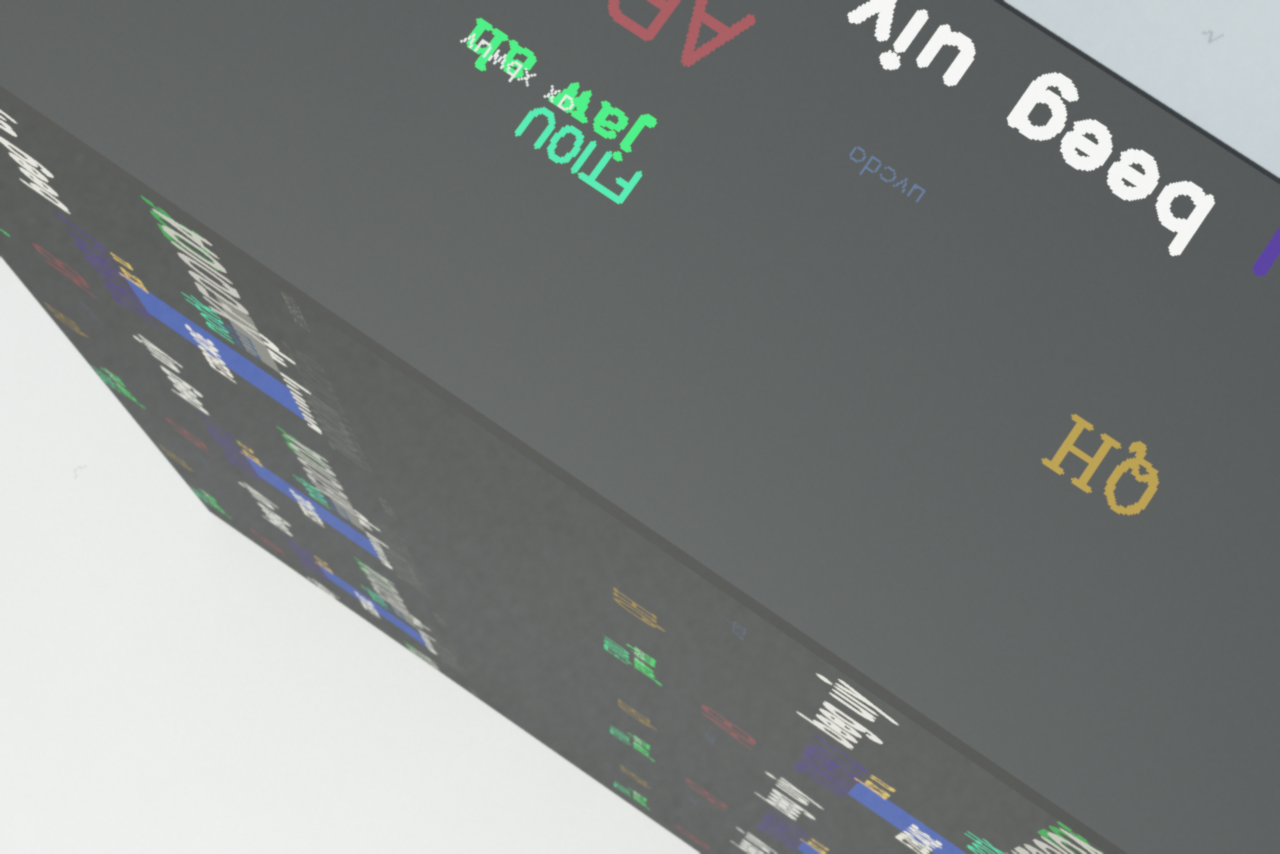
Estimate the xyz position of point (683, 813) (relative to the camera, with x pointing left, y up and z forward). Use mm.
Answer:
(-7, -62, 449)

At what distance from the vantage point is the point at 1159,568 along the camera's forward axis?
0.225 metres

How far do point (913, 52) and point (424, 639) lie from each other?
249 millimetres

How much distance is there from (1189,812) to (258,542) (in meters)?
0.310

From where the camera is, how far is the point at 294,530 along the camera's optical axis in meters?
0.436

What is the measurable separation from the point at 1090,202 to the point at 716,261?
31mm

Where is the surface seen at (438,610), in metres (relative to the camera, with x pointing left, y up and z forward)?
(0.029, -0.026, 0.402)

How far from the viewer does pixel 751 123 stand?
0.763 feet

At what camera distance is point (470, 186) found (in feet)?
0.759

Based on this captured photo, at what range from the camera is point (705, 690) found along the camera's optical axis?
0.289m

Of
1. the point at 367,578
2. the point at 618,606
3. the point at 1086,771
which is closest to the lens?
the point at 1086,771

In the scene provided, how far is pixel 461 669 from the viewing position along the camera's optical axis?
18.65 inches

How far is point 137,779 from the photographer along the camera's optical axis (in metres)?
0.509

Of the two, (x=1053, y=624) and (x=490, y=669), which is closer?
(x=1053, y=624)

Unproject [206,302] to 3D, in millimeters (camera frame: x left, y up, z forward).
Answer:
(41, 12, 266)

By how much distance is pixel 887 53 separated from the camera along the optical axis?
0.767ft

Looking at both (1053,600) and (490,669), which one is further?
(490,669)

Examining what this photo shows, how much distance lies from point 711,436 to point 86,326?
152mm

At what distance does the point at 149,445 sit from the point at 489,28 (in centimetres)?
30.1

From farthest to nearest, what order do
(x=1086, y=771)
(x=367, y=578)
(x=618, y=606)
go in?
(x=367, y=578), (x=618, y=606), (x=1086, y=771)

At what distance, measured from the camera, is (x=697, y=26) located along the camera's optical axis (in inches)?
9.23
